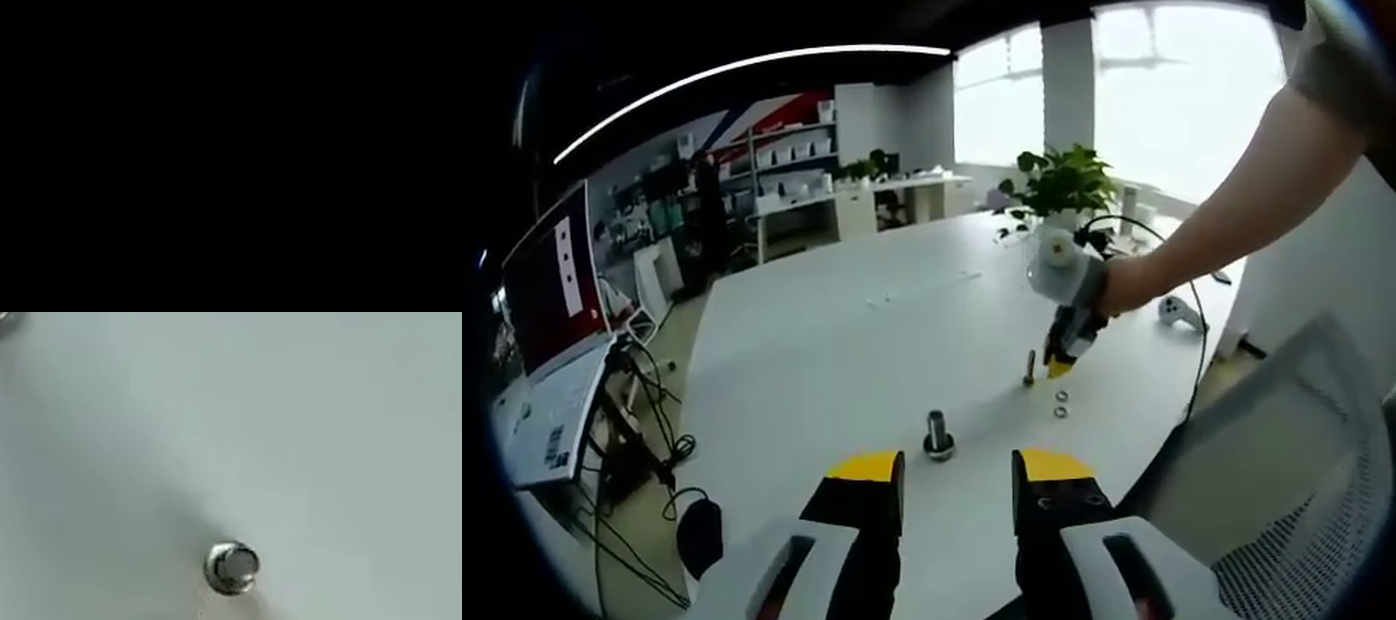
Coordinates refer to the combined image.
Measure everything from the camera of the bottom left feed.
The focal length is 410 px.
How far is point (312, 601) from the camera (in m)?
0.145
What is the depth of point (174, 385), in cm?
16.8
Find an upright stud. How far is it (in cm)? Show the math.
Pixel: (234, 569)
Edge pixels: (204, 569), (258, 569)
Apparent size = 258 - 204 = 54 px
True size ≈ 2.0 cm
Depth = focal length · true size / apparent size = 410 · 2.0 / 54 = 15.2 cm
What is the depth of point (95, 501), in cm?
15.4
